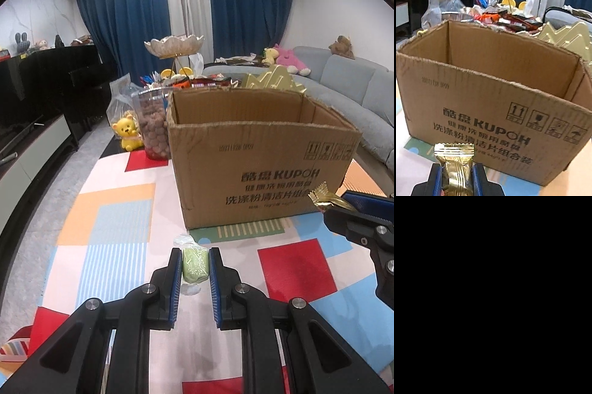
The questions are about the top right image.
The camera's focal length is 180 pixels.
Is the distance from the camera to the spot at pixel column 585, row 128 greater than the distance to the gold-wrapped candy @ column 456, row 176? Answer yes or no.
yes

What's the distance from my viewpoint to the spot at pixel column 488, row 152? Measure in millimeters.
around 227 mm

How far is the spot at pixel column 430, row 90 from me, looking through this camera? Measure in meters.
around 0.188 m

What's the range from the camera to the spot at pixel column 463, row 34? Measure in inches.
around 11.6 in

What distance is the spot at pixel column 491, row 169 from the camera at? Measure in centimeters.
around 25.1 cm

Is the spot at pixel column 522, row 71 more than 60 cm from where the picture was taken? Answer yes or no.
no

